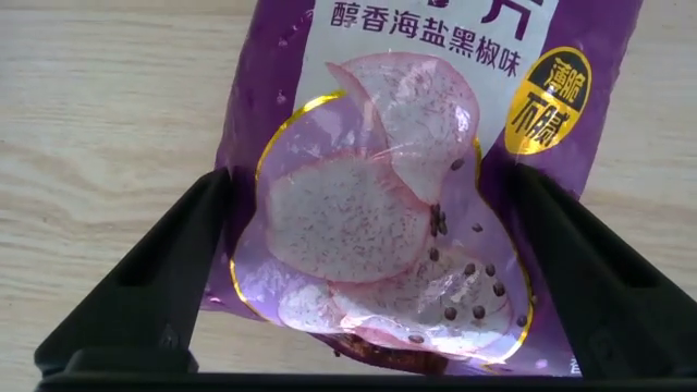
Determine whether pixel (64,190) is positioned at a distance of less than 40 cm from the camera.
Yes.
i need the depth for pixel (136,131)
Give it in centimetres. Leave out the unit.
18.0
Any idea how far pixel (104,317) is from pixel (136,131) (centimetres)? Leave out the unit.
13.8
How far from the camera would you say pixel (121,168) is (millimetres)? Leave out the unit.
179
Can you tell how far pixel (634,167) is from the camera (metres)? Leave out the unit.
0.166
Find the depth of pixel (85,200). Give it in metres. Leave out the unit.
0.178
